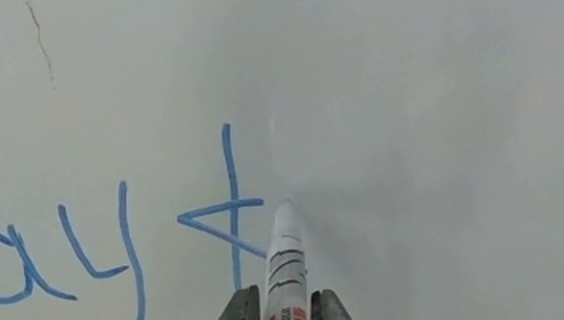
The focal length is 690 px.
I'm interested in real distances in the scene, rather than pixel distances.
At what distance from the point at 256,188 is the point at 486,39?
8.1 cm

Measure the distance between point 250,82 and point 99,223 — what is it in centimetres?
6.8

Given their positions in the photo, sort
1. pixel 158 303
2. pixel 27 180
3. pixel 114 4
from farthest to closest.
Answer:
1. pixel 158 303
2. pixel 27 180
3. pixel 114 4

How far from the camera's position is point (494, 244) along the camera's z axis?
0.742 feet

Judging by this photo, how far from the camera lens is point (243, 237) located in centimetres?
22.4

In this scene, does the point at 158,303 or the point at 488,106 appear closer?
the point at 488,106

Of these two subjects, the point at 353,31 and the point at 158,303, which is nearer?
the point at 353,31

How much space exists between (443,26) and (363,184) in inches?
2.09

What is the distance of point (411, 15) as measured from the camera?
194 mm

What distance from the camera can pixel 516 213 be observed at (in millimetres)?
222

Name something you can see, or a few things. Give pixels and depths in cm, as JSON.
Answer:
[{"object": "white marker", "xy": [286, 319], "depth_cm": 12.7}]

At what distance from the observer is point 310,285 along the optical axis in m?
0.23

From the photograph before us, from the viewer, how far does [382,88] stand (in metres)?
0.20

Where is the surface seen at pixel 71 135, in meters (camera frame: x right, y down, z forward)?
(-0.063, -0.007, 0.209)

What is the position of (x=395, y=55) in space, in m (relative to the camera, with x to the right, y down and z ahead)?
(0.032, -0.029, 0.199)

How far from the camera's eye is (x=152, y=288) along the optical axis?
232 mm

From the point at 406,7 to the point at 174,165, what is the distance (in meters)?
0.08

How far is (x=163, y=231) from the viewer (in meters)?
0.22
